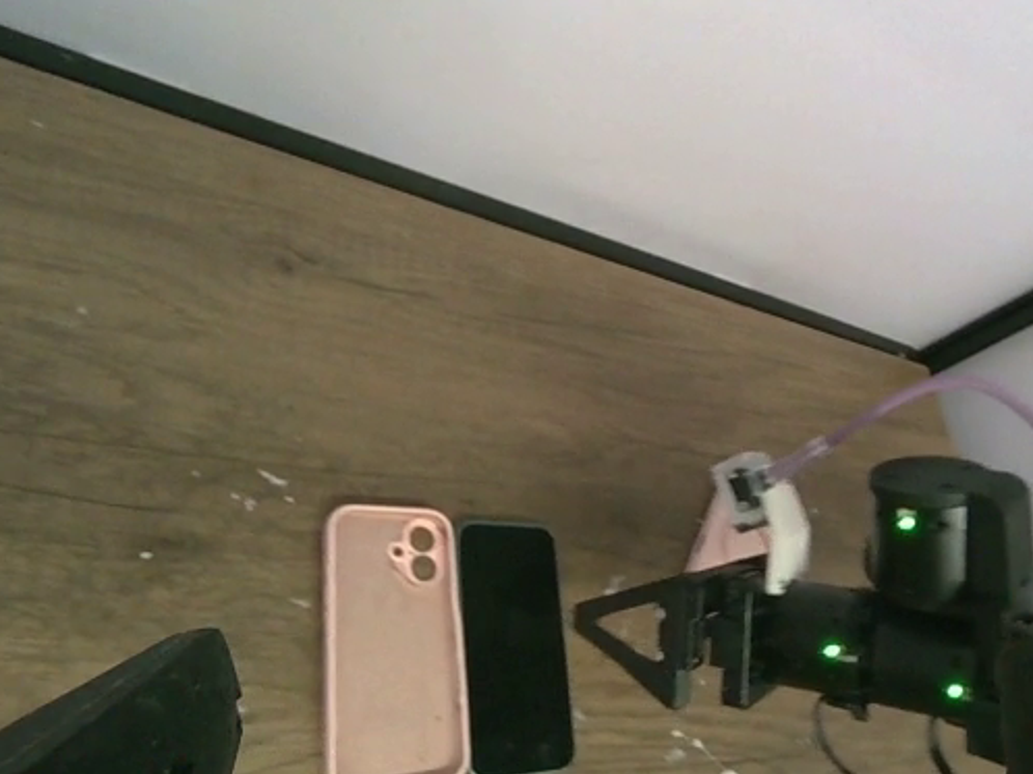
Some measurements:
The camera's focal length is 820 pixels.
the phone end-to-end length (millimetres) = 148
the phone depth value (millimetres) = 488
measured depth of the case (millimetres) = 449
